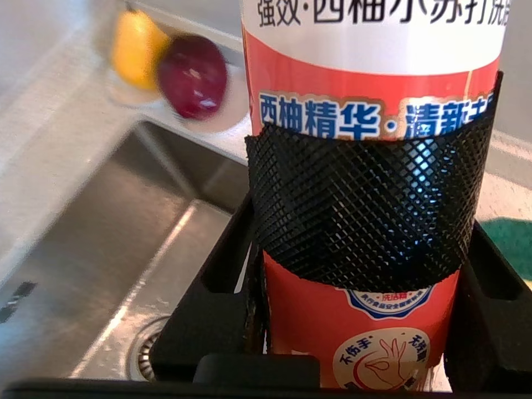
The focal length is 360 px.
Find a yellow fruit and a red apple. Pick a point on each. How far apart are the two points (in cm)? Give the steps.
Yellow fruit: at (139, 37), depth ≈ 38.1 cm
Red apple: at (192, 73), depth ≈ 36.7 cm
Difference in the image plane ≈ 7.5 cm
Depth difference = 38.1 − 36.7 = 1.4 cm
Straight-line distance = √(difference in the image plane² + depth difference²) = √(7.5² + 1.4²) = 7.6 cm
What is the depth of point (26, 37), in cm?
39.0
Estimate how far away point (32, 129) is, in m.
0.424
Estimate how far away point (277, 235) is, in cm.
8.4
